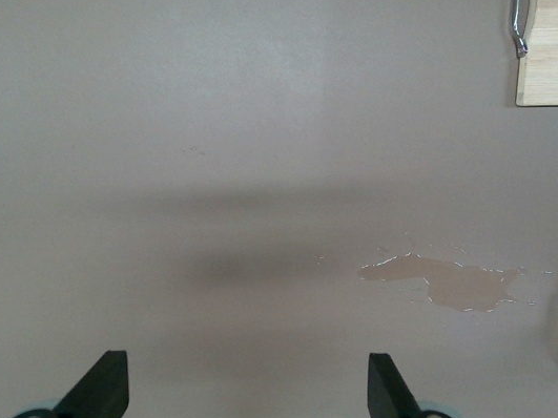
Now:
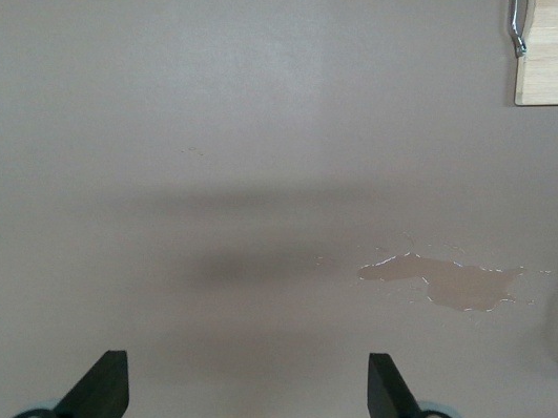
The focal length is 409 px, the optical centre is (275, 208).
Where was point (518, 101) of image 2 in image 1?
[519, 102]
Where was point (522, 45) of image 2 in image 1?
[524, 46]
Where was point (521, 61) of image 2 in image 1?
[523, 62]
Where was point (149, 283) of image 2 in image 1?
[150, 282]
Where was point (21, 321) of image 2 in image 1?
[21, 321]
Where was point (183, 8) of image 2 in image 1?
[185, 8]
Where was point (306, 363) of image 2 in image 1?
[306, 364]
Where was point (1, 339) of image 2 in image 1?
[1, 339]
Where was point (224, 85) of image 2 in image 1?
[226, 85]
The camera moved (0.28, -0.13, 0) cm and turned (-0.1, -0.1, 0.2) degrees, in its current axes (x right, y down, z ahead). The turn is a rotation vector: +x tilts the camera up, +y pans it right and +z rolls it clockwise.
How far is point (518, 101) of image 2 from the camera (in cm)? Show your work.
Match in image 1: (519, 102)
Lens distortion: small
Without the rotation = (519, 102) rotated by (0.1, 0.1, -0.2) degrees = (520, 100)
Parallax in x = 520 - 518 = 2 px, too small to triangulate
Depth by eye ≈ 51.8 cm
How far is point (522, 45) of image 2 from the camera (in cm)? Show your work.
Match in image 1: (524, 46)
Lens distortion: small
Without the rotation = (524, 46) rotated by (0.1, 0.1, -0.2) degrees = (525, 44)
Parallax in x = 525 - 522 = 3 px, too small to triangulate
Depth by eye ≈ 50.0 cm
